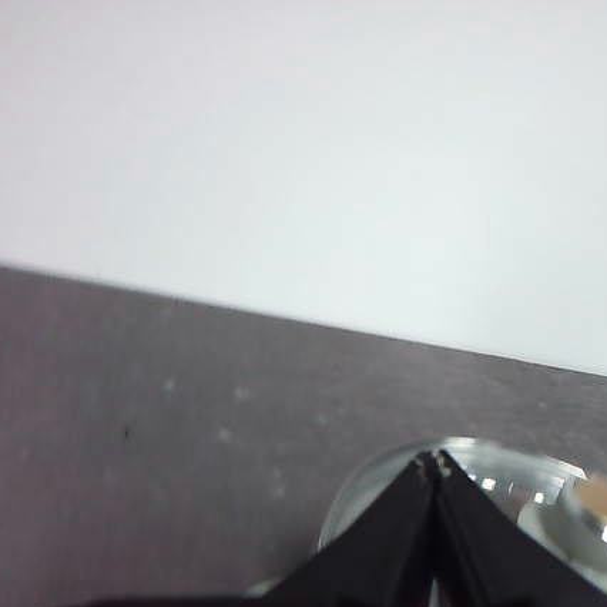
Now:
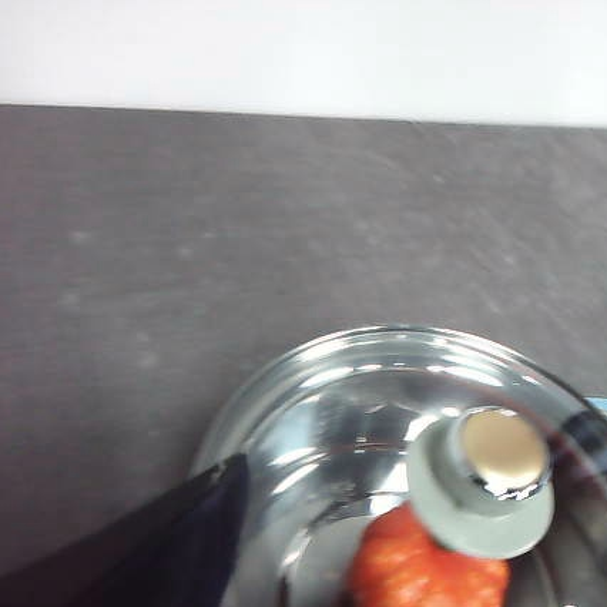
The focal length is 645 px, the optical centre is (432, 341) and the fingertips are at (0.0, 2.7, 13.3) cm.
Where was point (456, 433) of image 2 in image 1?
[572, 488]
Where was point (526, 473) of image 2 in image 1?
out of view
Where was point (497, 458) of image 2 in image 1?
out of view
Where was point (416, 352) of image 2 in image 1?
[527, 475]
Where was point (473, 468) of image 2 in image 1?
[588, 513]
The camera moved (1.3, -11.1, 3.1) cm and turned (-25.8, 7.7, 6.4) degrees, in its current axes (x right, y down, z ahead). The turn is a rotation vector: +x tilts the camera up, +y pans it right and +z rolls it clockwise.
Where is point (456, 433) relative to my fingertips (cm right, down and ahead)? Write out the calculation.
Match in image 1: (572, 488)
Lens distortion: small
Corrected for the turn = (572, 488) rotated by (25.8, -7.7, -6.4) degrees = (481, 181)
Shift in y = 181 - 433 = -252 px
Pixels from centre = 181 - 341 = -160 px
Depth = (focal length * move down - pixels from centre * move ahead) / shift = (645 * (-11.1) - (-160) * 3.1) / (-252) = (-7159.5 - (-496)) / (-252) = -6663.5 / (-252) = 26.4 cm
Right of the camera = (x - centre x) * depth / focal length = (456 - 432) * 26.4 / 645 = 1.0 cm
Down from the camera = (y - centre y) * depth / focal length = (433 - 341) * 26.4 / 645 = 3.8 cm
From the fingertips = (right, down, depth) - fingertips = (1.0, 3.8, 26.4) - (0.0, 2.7, 13.3) = (1.0, 1.1, 13.1) cm
Between the fingers? no
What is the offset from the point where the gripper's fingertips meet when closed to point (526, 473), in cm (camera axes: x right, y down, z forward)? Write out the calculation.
Match in image 1: out of view, so can't triangulate
Depth: about 26.1 cm
Right of the camera = (x - centre x) * depth / focal length = (526 - 432) * 26.1 / 645 = 3.8 cm
Down from the camera = (y - centre y) * depth / focal length = (473 - 341) * 26.1 / 645 = 5.3 cm
From the fingertips = (right, down, depth) - fingertips = (3.8, 5.3, 26.1) - (0.0, 2.7, 13.3) = (3.8, 2.6, 12.8) cm
Between the fingers? no
